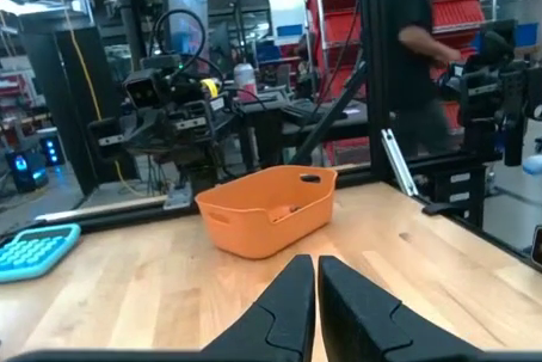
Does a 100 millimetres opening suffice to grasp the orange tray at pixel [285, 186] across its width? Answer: No.
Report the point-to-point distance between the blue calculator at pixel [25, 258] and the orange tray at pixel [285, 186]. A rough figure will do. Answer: The blue calculator at pixel [25, 258] and the orange tray at pixel [285, 186] sit about 413 millimetres from each other.
